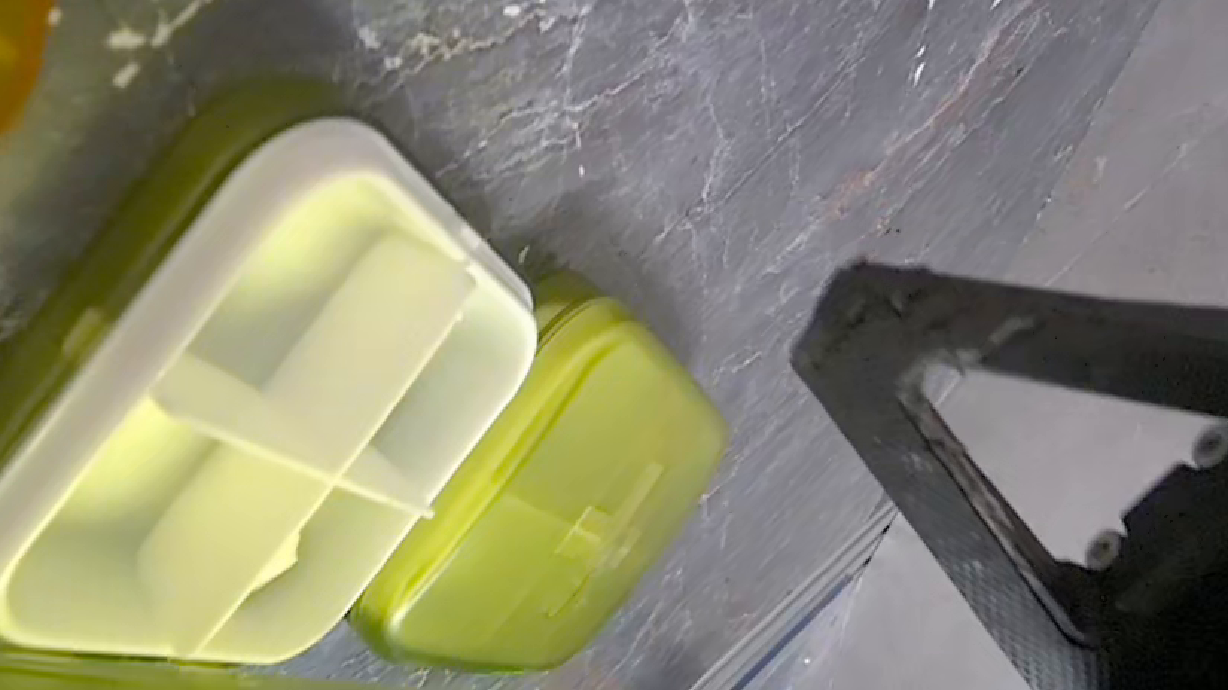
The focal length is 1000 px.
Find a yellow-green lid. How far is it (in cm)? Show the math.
Position in the image: (582, 482)
Endpoints: (462, 666), (654, 336)
Size in pixels = √((654 − 462)² + (666 − 336)²) = 382 px
True size ≈ 6.8 cm
Distance = focal length × true size ÷ size in pixels = 1000 × 6.8 ÷ 382 = 17.8 cm
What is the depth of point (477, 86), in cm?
13.6
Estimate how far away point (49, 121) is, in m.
0.095
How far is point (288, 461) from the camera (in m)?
0.118
